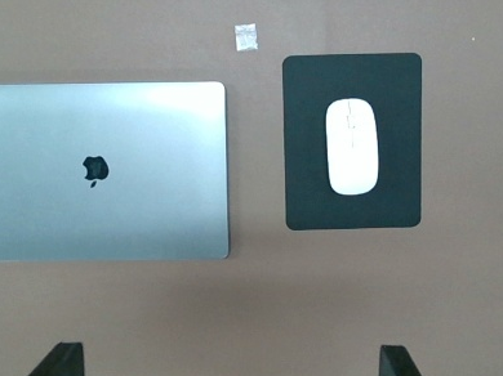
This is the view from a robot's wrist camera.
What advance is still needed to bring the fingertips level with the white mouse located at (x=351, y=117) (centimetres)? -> About 42.4 centimetres.
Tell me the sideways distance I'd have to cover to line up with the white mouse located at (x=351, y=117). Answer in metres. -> 0.110 metres to the right.
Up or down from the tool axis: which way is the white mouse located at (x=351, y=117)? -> Up.
